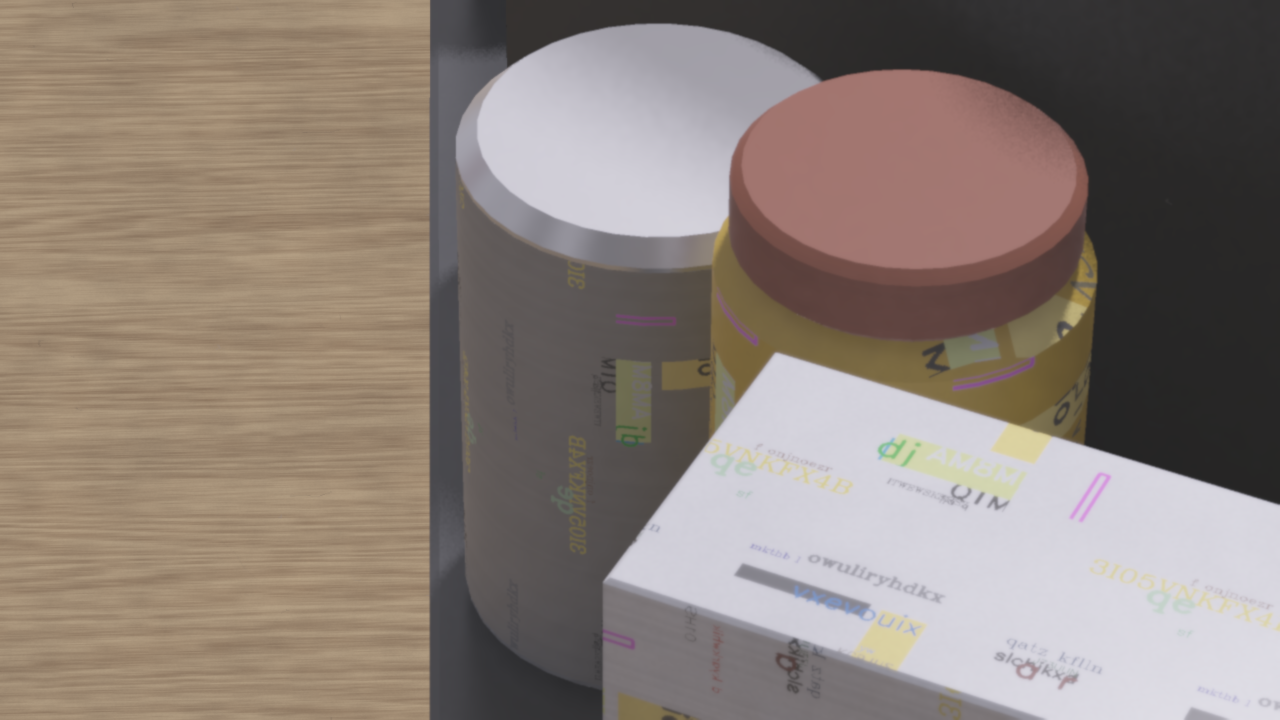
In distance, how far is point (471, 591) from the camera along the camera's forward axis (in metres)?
0.959

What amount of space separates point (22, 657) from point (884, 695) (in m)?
1.501

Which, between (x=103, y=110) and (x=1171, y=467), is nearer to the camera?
(x=1171, y=467)

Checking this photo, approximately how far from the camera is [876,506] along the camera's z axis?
0.744 m

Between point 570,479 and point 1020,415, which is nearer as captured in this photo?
point 1020,415

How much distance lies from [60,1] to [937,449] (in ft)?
6.139

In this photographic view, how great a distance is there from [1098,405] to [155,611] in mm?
1304

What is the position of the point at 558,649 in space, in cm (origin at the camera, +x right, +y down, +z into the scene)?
(-1.5, 5.5, 94.0)

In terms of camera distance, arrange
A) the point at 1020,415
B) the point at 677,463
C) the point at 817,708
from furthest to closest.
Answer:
1. the point at 677,463
2. the point at 1020,415
3. the point at 817,708

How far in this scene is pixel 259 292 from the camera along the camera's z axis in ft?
7.844

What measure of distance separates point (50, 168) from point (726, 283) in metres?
1.671

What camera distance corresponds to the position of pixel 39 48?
8.365 ft

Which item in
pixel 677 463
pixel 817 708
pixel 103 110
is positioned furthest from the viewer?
pixel 103 110

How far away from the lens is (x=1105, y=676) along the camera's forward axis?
0.715 meters

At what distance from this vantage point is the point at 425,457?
7.527 feet

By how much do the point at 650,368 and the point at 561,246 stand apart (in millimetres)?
29

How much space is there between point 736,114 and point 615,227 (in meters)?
0.041

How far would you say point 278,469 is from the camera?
7.504 ft

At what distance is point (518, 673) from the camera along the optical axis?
95.1cm

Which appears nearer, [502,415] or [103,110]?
[502,415]

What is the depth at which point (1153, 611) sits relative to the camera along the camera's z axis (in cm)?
72.6

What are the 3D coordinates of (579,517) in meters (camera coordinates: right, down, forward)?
(-0.011, 0.029, 0.917)

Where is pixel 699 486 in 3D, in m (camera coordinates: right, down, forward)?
(0.009, 0.019, 0.748)
